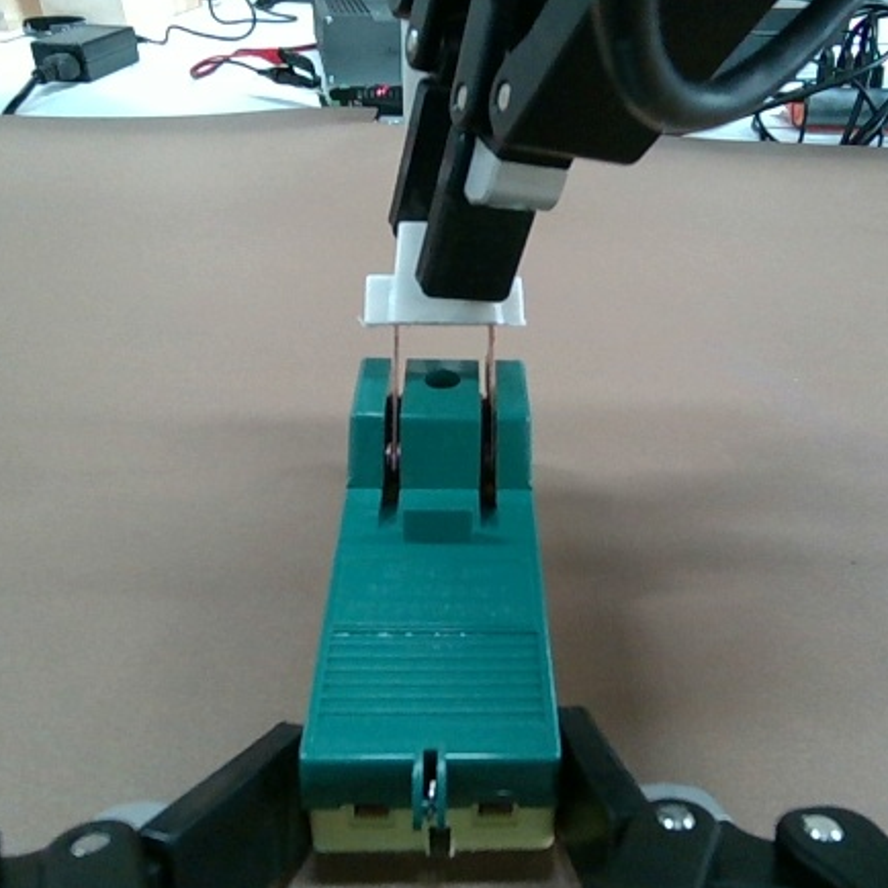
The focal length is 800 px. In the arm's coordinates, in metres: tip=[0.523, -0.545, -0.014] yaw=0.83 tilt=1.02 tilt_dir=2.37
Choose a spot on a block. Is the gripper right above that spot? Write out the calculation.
Block: pixel (430, 620)
Going straight down, the gripper lands at: (433, 744)
Gap right in the picture ~ 0.000 m
Gap up in the picture ~ 0.005 m
Picture right, in the arm's axes = (cos(yaw), sin(yaw)) = (cos(0.83), sin(0.83)) = (0.675, 0.738)
Picture up, in the arm's axes = (-sin(yaw), cos(yaw)) = (-0.738, 0.675)
Move = gap right * picture right + gap up * picture up = 0.000 * (0.675, 0.738) + 0.005 * (-0.738, 0.675) = (-0.004, 0.003) m
Goal = tip + move = (0.523, -0.545) + (-0.004, 0.003) = (0.519, -0.542) m
Length of the move = sqrt((-0.004)**2 + 0.003**2) = 0.005 m
Lined up (within 0.02 m)? 0.005 < 0.02, so yes
